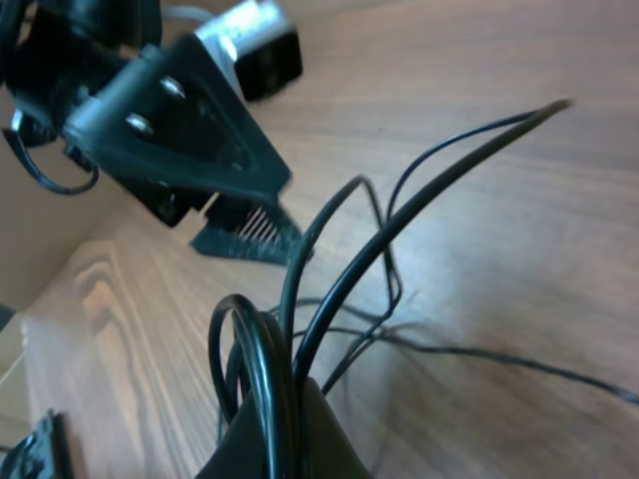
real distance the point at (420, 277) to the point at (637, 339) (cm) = 14.0
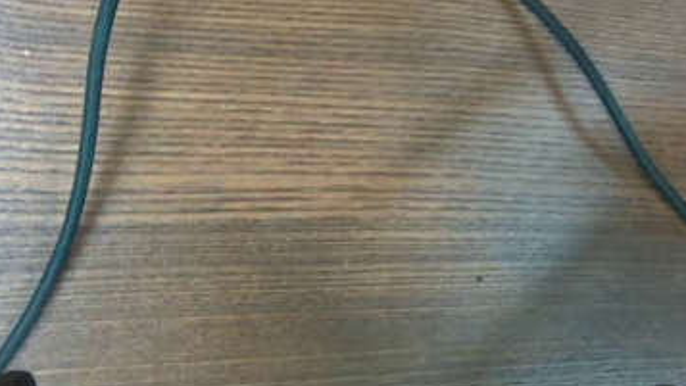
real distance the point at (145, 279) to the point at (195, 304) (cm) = 1.7
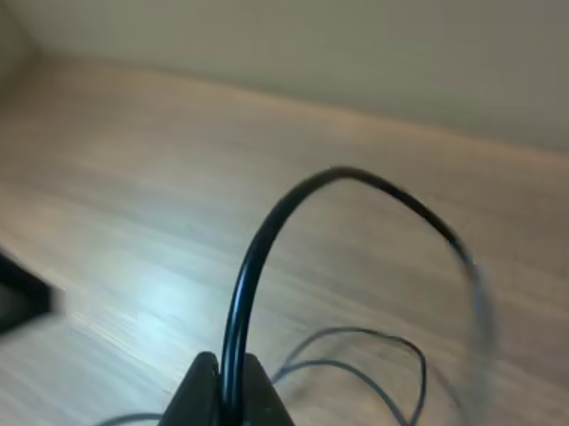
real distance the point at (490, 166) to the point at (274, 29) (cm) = 28.6
